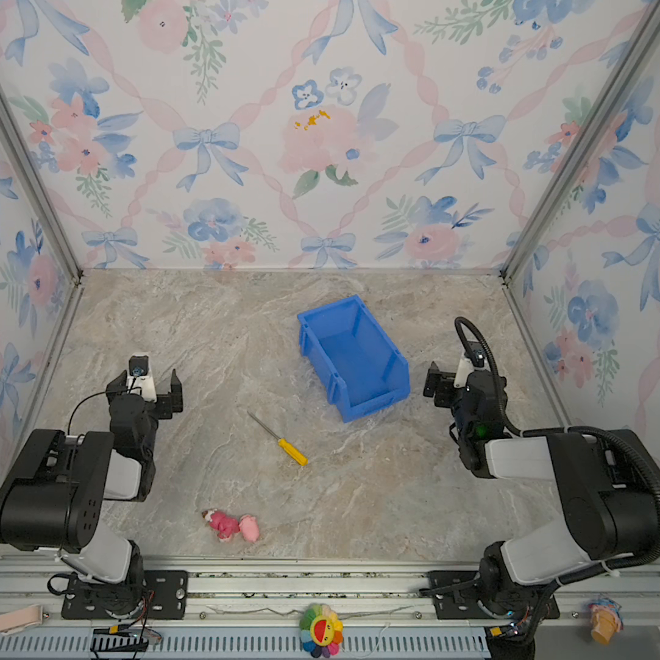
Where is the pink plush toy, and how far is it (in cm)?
(225, 526), 79.3 cm
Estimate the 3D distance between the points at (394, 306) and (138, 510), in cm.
75.3
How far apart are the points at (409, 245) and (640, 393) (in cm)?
58.0
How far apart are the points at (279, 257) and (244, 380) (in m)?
0.379
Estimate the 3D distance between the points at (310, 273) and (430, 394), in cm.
47.1
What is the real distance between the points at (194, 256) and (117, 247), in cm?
20.1
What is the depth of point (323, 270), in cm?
125.0
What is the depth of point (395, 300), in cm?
116.8
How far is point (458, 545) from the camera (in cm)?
80.8
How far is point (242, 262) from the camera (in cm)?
123.8
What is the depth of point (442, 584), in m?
0.761
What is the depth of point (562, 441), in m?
0.507
